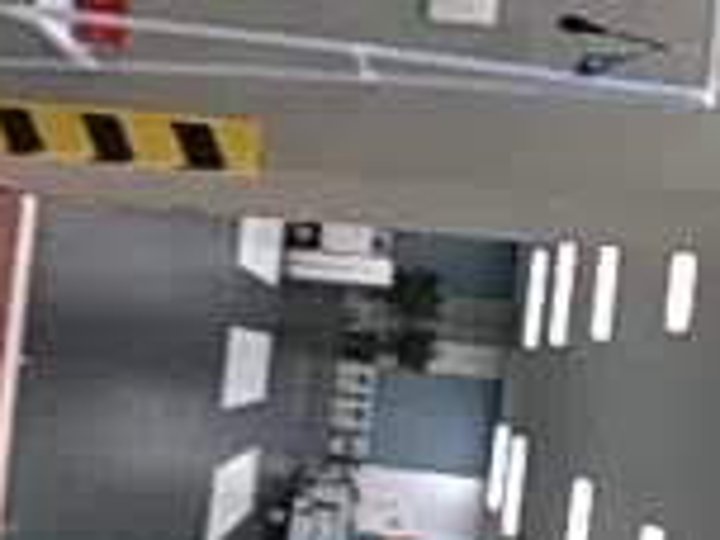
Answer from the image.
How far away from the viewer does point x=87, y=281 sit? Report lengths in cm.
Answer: about 364.3 cm
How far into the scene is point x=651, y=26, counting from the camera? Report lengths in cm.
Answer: about 198.0 cm
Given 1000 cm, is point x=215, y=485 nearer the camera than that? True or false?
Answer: true
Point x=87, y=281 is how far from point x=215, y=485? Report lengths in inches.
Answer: about 128.0 in
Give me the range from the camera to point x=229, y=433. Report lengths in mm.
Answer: about 6948 mm
